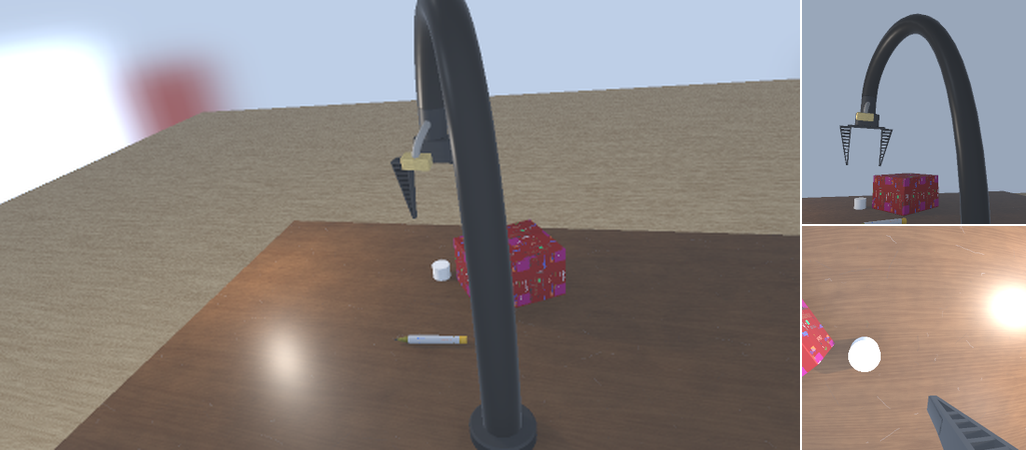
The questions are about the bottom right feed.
[request] Is the spot at pixel <819, 440> out past 20 centimetres from the camera? (yes/no)
[reply] yes
[request] The spot at pixel <872, 342> — depth?
[reply] 23.2 centimetres
[request] Estimate the distance between the camera and the cylinder near <864, 354>.
[reply] 23.2 centimetres
[request] How far away does the spot at pixel <876, 417> sit from the point where this was shot?
[reply] 27.6 centimetres
[request] Depth to the spot at pixel <972, 296>, please.
[reply] 28.0 centimetres
[request] Where along the depth axis is the spot at pixel <958, 371>, counting from the camera?
[reply] 29.1 centimetres
[request] how far is it the spot at pixel <972, 296> to the cylinder near <864, 354>
[reply] 15.8 centimetres
[request] Estimate the distance between the camera and the spot at pixel <943, 331>.
[reply] 27.8 centimetres
